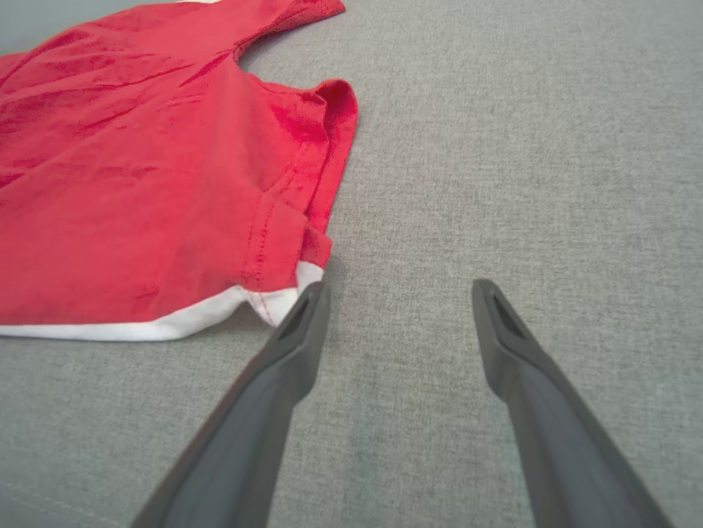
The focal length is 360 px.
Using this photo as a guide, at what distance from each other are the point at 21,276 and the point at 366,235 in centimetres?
16.6

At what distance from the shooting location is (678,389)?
0.097 m

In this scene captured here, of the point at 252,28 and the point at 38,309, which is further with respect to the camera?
the point at 252,28

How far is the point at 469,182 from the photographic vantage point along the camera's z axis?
151 millimetres

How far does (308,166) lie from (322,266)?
0.067 meters

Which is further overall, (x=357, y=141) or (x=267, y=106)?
(x=267, y=106)

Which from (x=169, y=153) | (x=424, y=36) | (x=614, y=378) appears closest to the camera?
(x=614, y=378)

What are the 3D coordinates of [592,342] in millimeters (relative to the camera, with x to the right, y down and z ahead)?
(78, 26, 109)

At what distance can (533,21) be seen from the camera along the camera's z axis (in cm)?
21.1

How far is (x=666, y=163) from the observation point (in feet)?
0.437

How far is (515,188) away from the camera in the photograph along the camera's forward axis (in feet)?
0.474

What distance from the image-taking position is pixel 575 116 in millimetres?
158

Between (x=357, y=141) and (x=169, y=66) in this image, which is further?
(x=169, y=66)

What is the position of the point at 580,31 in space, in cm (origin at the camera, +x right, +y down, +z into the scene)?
(13.4, -13.6, 19.4)

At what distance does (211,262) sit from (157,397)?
0.061 metres

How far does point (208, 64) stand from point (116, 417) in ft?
0.634

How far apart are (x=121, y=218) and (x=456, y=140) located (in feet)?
0.542

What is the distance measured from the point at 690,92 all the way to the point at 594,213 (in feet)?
0.307

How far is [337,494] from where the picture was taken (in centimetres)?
11.3

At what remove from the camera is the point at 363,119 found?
0.188m

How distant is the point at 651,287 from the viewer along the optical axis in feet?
0.365

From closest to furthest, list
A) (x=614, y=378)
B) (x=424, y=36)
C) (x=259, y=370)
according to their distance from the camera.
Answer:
1. (x=259, y=370)
2. (x=614, y=378)
3. (x=424, y=36)

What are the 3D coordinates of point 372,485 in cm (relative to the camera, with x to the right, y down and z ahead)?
(0.7, 6.8, 11.1)
